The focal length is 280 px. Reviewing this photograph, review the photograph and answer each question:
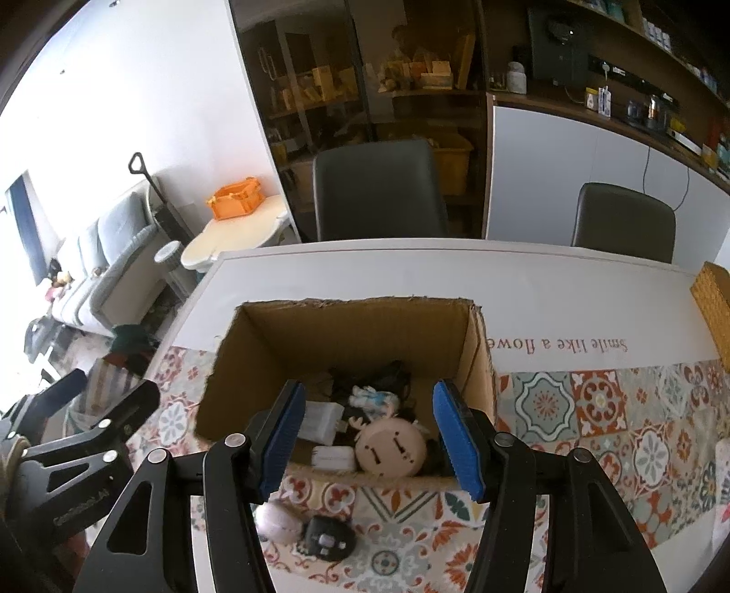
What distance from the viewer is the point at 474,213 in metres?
1.106

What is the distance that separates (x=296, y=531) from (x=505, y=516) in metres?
0.278

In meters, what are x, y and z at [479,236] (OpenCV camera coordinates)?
(0.475, -0.336, 1.114)

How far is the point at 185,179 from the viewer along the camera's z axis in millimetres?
1419

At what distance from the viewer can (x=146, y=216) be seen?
4.845 feet

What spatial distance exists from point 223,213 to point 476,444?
164.7 cm

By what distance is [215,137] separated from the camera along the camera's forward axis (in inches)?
47.29

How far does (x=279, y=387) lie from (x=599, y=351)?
1.538ft

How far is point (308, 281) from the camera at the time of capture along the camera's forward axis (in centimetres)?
51.6

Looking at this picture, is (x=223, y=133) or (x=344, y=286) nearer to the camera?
(x=344, y=286)

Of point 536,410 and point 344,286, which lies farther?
point 344,286

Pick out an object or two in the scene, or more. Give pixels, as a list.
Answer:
- woven basket [715,310]

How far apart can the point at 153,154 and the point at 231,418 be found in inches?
81.45

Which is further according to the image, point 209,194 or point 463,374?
point 209,194

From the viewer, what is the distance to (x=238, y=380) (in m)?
0.257

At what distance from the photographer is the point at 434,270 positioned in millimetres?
485

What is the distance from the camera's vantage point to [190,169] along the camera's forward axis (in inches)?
53.36

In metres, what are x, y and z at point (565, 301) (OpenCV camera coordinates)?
(0.330, -0.022, 0.392)
